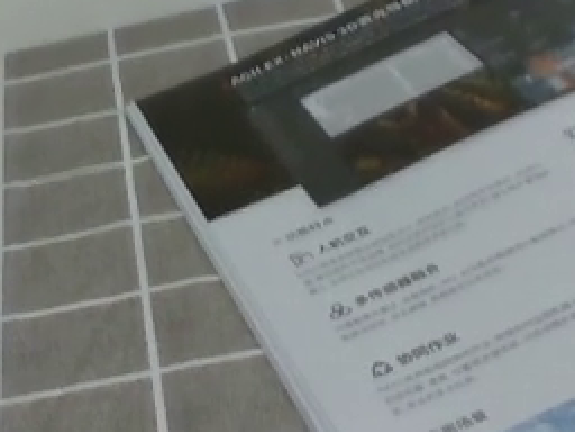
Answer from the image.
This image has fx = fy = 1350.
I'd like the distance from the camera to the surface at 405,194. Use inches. approx. 17.7 in
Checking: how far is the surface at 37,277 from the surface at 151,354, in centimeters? approx. 6.2 cm
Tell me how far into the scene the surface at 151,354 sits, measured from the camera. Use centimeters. approx. 41.2 cm
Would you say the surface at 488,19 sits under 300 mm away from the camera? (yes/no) no
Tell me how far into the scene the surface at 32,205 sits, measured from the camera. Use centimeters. approx. 48.8 cm
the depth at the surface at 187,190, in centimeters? approx. 48.1 cm
